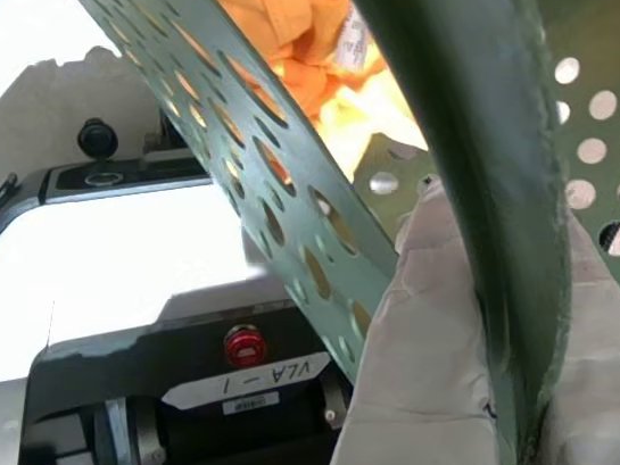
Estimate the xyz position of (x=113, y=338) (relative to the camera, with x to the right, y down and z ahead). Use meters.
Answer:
(-0.126, 0.069, 0.506)

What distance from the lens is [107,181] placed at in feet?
1.57

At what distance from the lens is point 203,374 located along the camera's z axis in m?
0.52

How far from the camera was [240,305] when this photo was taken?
0.52m

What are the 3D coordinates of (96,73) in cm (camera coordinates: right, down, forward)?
(-18.9, -14.4, 70.4)

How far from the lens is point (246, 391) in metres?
0.53

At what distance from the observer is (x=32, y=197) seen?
46.2 cm

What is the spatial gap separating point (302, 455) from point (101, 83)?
0.40 m

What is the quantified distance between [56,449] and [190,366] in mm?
115

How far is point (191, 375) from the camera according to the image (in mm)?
523

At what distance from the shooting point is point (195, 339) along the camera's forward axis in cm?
51.8

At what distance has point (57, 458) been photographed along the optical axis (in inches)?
21.58

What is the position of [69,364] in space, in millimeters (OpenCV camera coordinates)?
(-153, 86, 505)

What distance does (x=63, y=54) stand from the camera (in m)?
0.69
